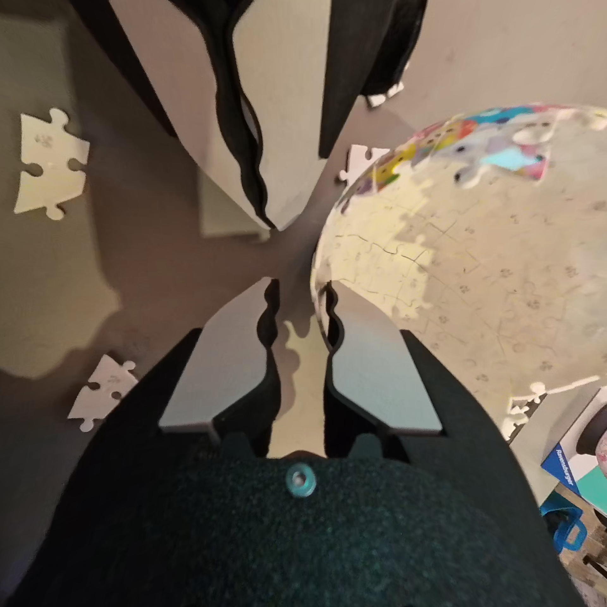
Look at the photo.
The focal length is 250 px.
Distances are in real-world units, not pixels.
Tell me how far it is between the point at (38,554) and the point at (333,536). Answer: 50 mm.
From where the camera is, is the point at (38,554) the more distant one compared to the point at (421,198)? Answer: No.
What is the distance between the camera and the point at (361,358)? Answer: 81 mm.
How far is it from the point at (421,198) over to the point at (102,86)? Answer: 150 mm.
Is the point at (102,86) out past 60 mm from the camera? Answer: Yes.
